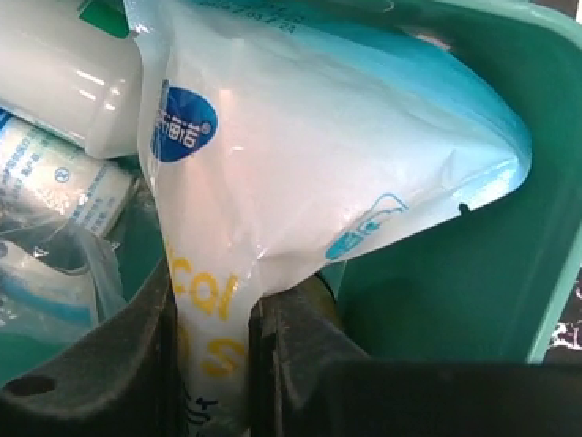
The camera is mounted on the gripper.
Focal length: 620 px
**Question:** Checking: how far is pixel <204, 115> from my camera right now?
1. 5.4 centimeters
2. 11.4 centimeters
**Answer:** 2. 11.4 centimeters

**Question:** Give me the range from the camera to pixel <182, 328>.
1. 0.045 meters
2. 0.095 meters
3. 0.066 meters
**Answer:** 2. 0.095 meters

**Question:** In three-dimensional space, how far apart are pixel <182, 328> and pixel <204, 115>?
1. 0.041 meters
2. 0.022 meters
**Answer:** 1. 0.041 meters

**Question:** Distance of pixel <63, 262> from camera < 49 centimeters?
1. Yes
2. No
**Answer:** 1. Yes

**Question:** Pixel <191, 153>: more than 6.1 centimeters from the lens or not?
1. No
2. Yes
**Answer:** 2. Yes

